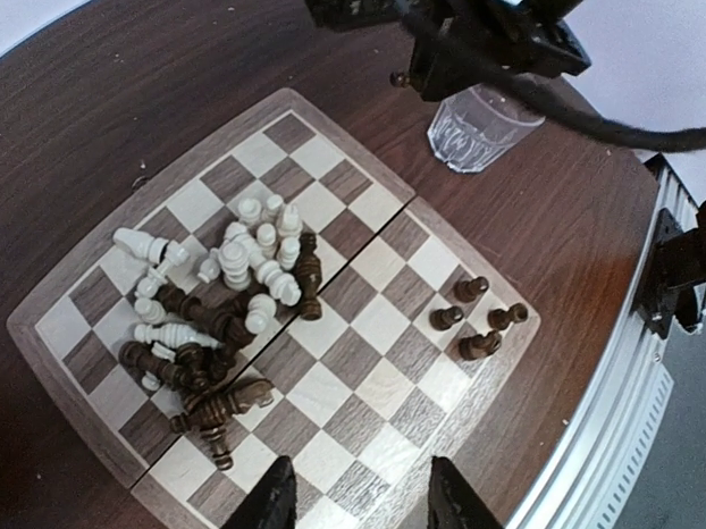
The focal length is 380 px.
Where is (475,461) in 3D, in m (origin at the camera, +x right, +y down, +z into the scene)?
(0.093, 0.150, 0.256)

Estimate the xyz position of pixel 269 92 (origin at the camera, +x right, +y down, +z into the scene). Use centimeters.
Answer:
(-7.7, -15.8, 32.2)

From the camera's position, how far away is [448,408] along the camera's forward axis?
24.1 centimetres

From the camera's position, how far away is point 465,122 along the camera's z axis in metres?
0.278

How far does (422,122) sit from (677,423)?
453 millimetres

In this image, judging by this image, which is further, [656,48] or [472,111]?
[656,48]

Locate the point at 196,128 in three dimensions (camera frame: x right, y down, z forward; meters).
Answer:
(-0.132, -0.115, 0.293)

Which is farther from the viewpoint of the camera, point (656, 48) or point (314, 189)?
point (656, 48)

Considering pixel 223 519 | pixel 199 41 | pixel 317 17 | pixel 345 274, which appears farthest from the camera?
pixel 199 41

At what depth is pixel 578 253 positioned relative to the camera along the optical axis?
0.347 metres

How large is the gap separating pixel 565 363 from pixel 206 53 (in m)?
0.452

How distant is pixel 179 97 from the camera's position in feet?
0.984

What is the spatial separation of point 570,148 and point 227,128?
1.266 feet

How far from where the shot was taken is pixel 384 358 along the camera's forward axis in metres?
0.242

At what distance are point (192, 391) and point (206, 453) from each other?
0.134ft

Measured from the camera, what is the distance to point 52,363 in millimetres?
188

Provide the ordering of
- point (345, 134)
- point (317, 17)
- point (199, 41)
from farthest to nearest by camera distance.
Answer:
point (199, 41) > point (345, 134) > point (317, 17)

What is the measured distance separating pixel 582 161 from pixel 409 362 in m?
0.347

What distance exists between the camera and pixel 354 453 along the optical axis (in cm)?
21.8

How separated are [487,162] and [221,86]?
252mm

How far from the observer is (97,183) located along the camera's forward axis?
0.845ft

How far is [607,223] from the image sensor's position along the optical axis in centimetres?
37.7

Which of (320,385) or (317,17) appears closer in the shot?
(317,17)
